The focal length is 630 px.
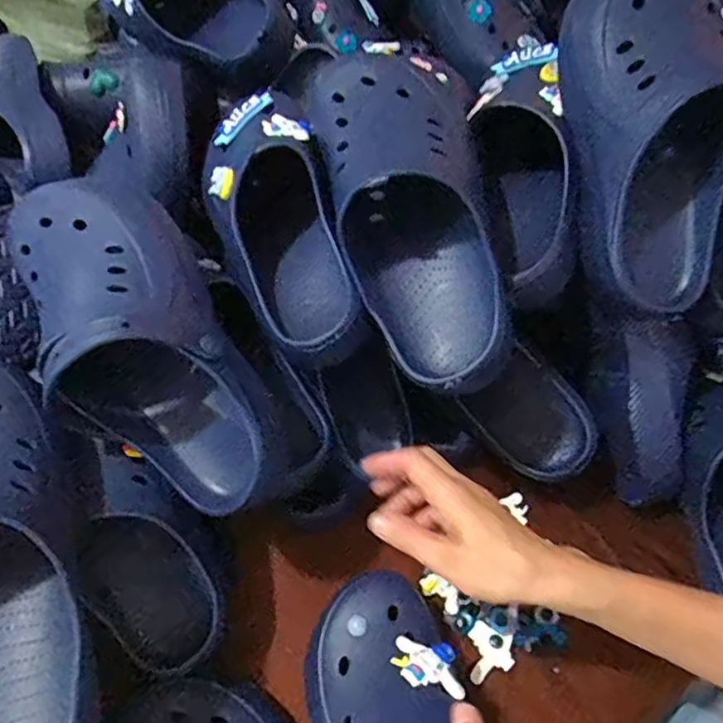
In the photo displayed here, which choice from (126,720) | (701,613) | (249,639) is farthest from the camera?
(249,639)

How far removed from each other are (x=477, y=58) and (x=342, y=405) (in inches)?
17.44

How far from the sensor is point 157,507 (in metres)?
0.476

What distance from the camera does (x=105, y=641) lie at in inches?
18.89

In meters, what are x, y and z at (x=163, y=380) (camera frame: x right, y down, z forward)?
(-0.154, 0.015, 0.490)

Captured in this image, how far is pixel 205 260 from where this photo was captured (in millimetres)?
572

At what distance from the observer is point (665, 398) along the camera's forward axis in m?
0.546

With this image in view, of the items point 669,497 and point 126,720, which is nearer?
point 126,720

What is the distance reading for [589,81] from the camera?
489mm

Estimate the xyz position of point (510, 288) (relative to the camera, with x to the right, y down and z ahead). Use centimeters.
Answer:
(11.4, -5.6, 48.3)

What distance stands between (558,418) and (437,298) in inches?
6.18

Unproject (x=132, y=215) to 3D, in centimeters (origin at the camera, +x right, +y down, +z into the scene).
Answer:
(-17.8, -11.3, 48.7)

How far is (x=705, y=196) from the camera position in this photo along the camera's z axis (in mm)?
495

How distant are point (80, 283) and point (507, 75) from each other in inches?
16.54

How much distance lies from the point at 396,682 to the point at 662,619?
0.605 ft

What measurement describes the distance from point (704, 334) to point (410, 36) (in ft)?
1.825

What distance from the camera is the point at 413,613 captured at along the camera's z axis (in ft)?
1.616

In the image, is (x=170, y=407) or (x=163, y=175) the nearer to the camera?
(x=170, y=407)

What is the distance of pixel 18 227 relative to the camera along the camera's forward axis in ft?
1.670

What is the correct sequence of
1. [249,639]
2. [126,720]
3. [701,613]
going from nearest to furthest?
[701,613] → [126,720] → [249,639]

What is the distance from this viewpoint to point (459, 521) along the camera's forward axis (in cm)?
39.6

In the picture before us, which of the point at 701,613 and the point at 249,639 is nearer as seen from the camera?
the point at 701,613

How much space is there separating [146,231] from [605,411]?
0.408m
